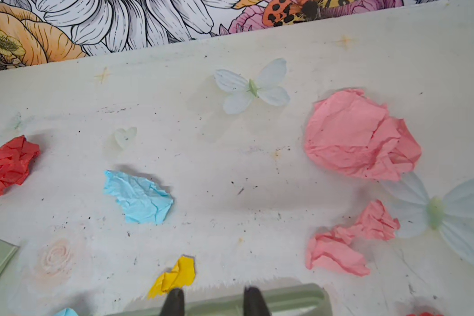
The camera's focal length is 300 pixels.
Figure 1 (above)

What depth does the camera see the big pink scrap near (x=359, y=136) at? Roughly 308 mm
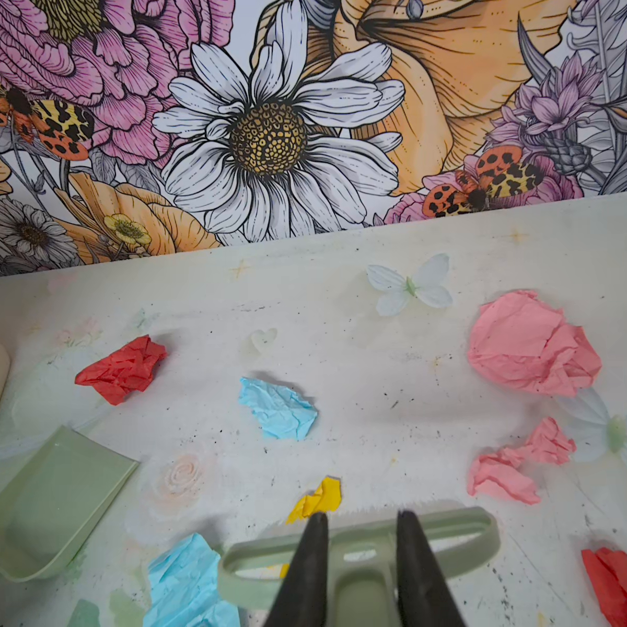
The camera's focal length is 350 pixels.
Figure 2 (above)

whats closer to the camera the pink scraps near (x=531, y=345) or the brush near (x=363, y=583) The brush
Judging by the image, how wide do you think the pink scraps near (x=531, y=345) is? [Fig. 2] Roughly 76 mm
